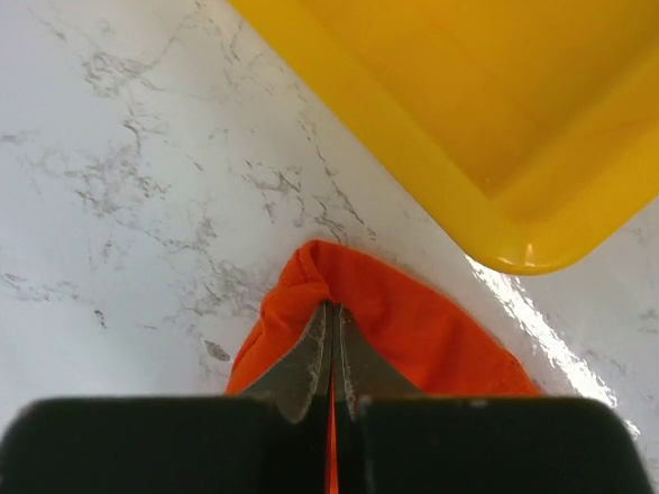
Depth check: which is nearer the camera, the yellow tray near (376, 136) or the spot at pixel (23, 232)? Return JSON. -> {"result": "yellow tray near (376, 136)"}
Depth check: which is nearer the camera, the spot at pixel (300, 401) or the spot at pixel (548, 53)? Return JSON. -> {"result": "spot at pixel (300, 401)"}
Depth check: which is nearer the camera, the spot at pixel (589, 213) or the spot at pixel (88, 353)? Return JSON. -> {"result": "spot at pixel (589, 213)"}
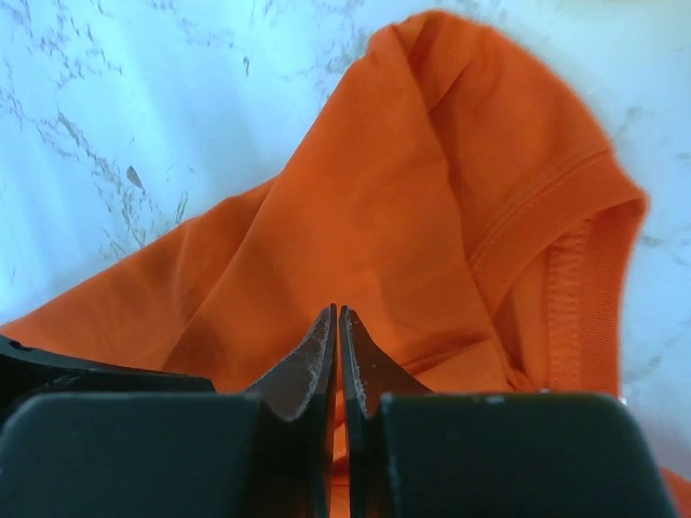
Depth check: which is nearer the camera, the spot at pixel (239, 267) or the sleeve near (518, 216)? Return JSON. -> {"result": "sleeve near (518, 216)"}
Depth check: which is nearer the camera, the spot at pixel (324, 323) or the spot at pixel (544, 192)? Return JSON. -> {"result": "spot at pixel (324, 323)"}
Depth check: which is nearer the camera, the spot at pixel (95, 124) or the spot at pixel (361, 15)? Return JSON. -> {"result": "spot at pixel (361, 15)"}
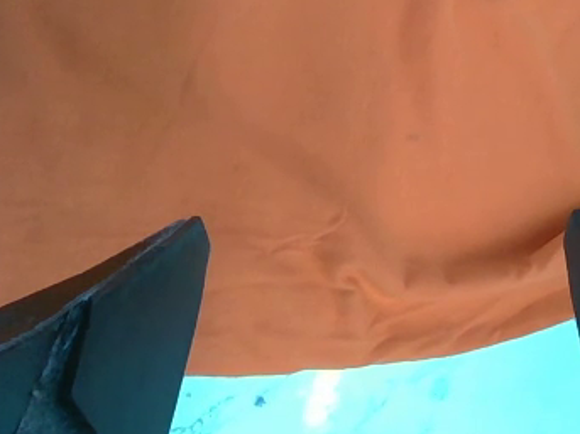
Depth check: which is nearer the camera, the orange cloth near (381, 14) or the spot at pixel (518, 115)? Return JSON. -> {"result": "orange cloth near (381, 14)"}
